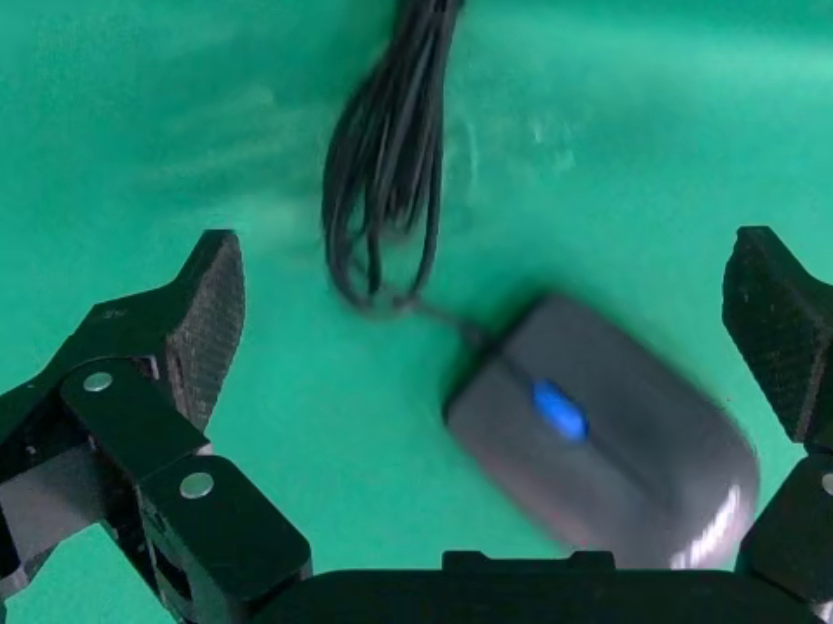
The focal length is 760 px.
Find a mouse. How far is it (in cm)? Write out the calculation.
Pixel: (602, 428)
Edges: (544, 531), (677, 369)
Span in the image = √((677 - 544)² + (531 - 369)²) = 210 px
True span ≈ 6.5 cm
Distance = focal length × true span / span in the image = 760 × 6.5 / 210 = 23.5 cm
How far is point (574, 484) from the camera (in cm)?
22.5
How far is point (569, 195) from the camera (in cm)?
21.8
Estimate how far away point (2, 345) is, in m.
0.194
